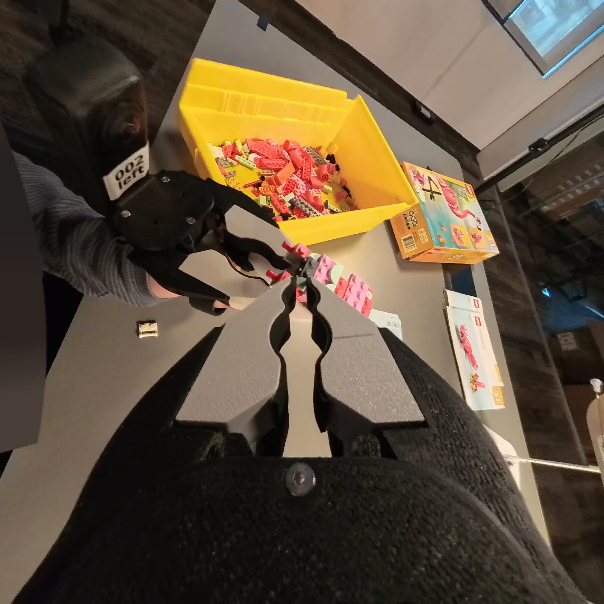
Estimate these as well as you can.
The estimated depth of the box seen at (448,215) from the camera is 524 millimeters.
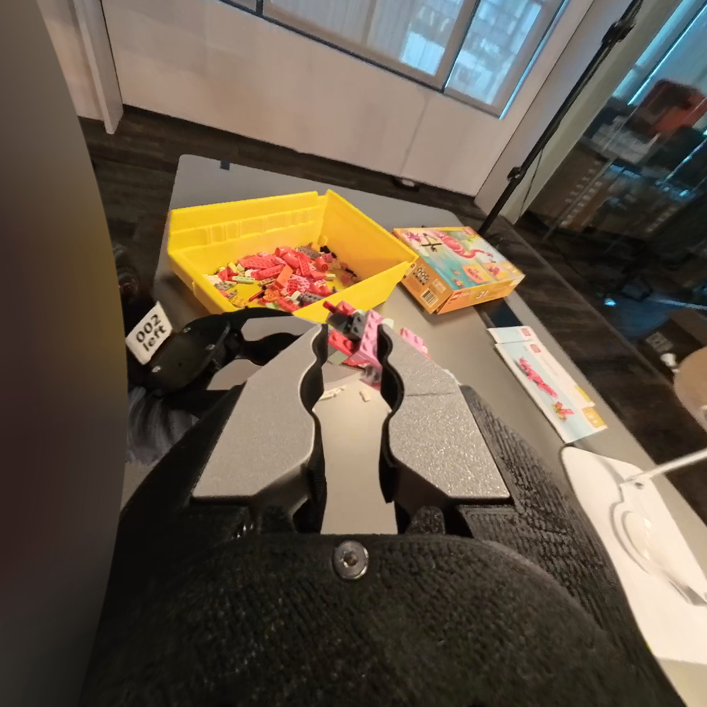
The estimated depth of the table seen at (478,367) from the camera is 514 millimeters.
